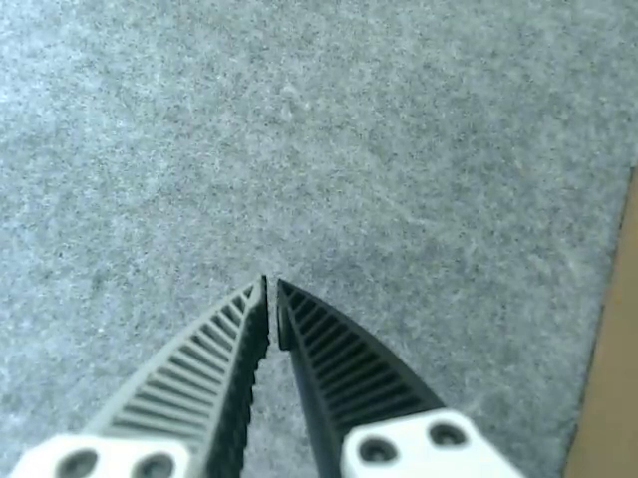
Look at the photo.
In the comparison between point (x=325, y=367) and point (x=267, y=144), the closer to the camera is point (x=325, y=367).
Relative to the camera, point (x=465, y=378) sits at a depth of 7.1 in.
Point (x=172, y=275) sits 7.2 in from the camera.
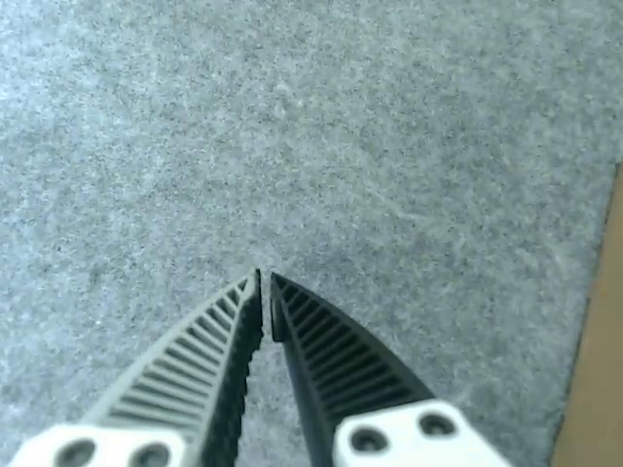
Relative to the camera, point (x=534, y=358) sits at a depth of 7.3 in.
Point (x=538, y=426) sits 7.0 in from the camera.
